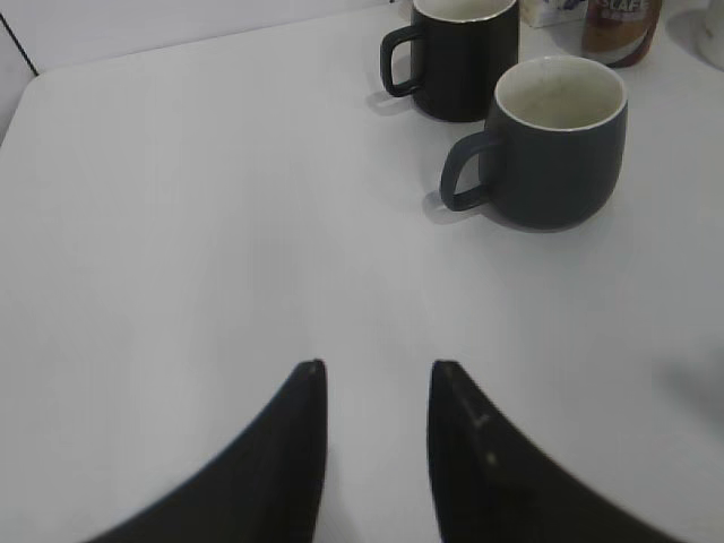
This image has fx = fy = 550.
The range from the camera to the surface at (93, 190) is 45.6 cm.
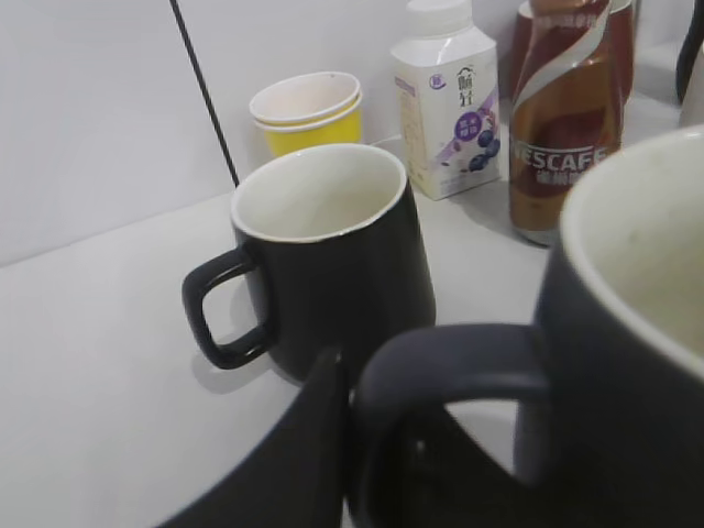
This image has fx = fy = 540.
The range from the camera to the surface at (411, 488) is 6.9 cm.
